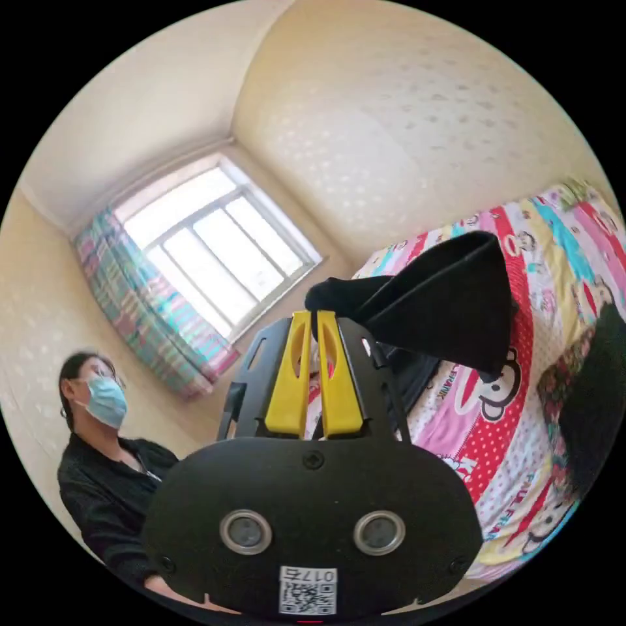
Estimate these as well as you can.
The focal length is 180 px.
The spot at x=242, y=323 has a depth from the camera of 79.4 inches.
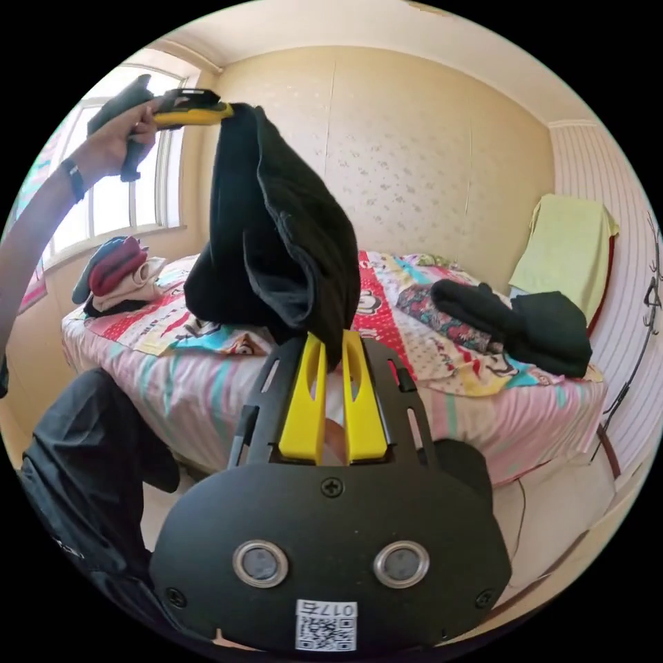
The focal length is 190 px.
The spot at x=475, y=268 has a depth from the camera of 69.5 inches.
